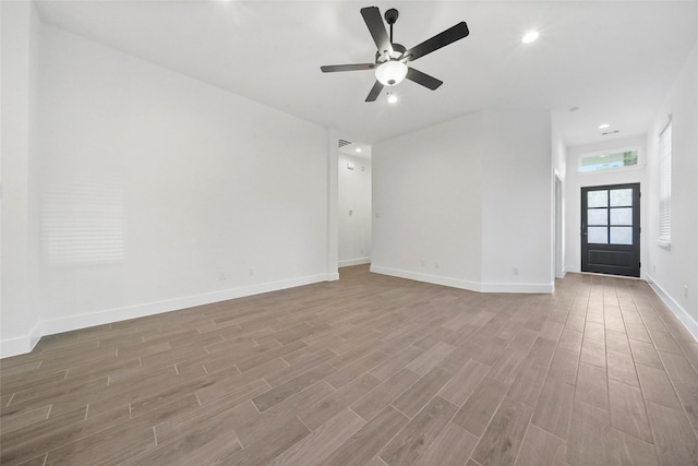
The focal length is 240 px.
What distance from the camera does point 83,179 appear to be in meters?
2.64

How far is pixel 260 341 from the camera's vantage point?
2.39 m

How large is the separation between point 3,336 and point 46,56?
2.70 m

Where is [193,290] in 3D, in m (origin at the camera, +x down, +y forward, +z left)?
(0.80, 3.37, 2.15)

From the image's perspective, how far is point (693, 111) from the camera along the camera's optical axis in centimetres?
271

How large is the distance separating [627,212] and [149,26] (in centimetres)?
892

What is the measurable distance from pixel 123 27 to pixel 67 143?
133 cm

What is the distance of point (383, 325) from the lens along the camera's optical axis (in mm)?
2750

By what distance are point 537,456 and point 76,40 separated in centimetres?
513

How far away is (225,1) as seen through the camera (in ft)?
7.15

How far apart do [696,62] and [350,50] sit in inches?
144

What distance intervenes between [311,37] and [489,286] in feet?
14.4

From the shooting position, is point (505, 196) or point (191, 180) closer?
point (191, 180)

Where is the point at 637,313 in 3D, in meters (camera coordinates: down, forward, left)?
(1.05, 3.17, -3.75)

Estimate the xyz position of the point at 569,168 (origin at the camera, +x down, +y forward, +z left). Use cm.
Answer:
(-160, 606, -549)

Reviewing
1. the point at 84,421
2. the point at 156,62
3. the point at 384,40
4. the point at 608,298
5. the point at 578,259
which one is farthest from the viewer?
the point at 578,259

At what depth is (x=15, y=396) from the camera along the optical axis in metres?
1.61

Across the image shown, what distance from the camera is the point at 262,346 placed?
228 centimetres

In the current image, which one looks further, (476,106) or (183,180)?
(476,106)

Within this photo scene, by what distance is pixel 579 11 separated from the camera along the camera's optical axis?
2.21 metres

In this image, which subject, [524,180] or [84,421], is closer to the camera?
[84,421]

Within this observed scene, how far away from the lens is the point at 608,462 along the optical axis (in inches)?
45.5

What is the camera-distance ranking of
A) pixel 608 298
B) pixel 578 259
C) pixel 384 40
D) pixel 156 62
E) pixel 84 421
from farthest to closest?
pixel 578 259 → pixel 608 298 → pixel 156 62 → pixel 384 40 → pixel 84 421
